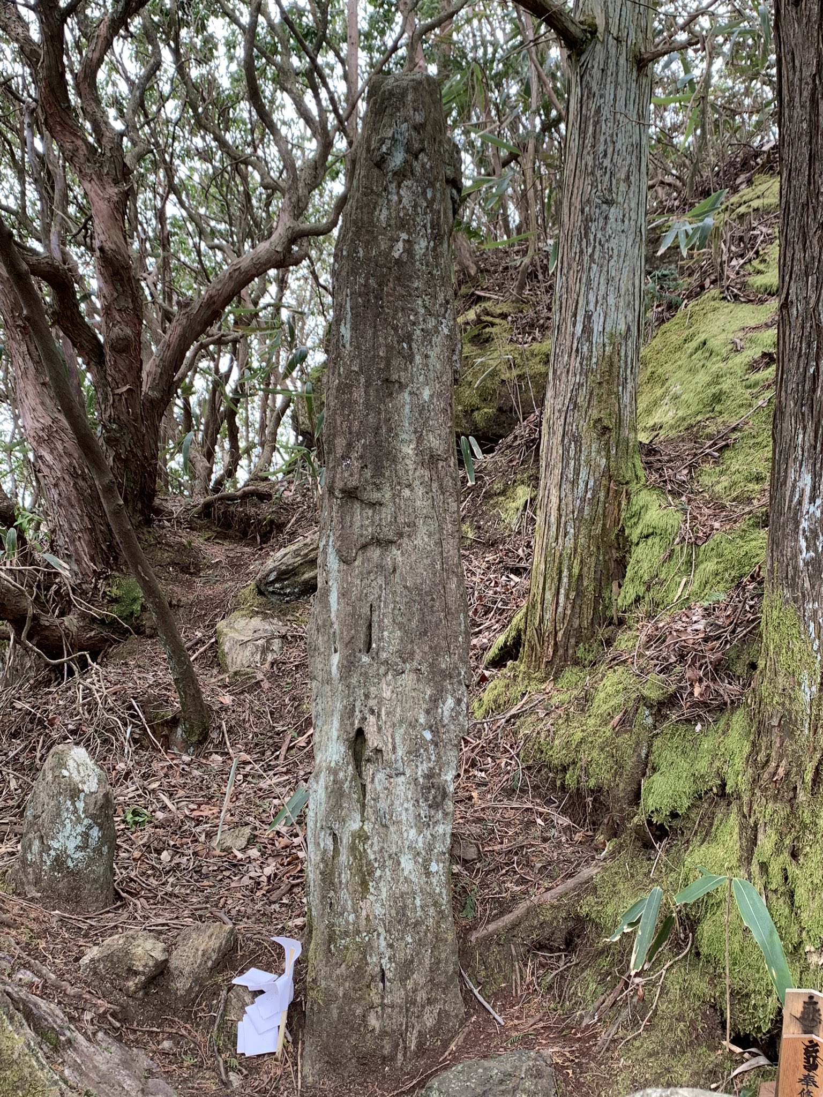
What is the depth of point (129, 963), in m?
2.393
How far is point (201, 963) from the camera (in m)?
2.510
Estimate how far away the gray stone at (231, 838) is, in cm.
331.6
